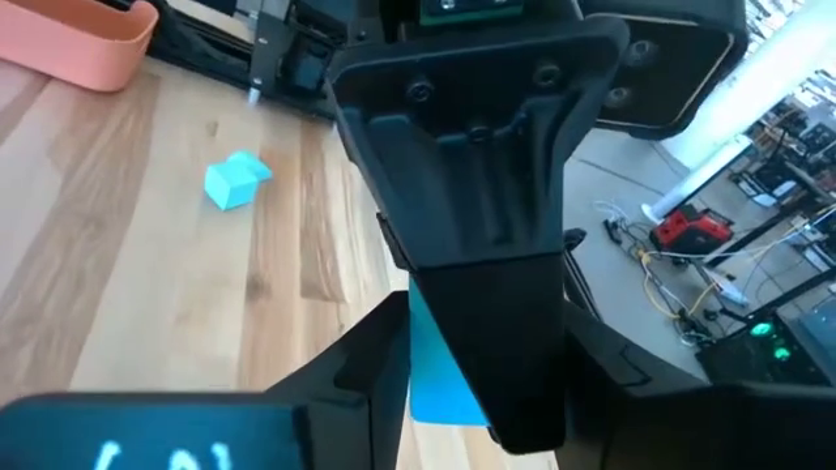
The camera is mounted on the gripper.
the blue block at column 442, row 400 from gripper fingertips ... 0.9 inches
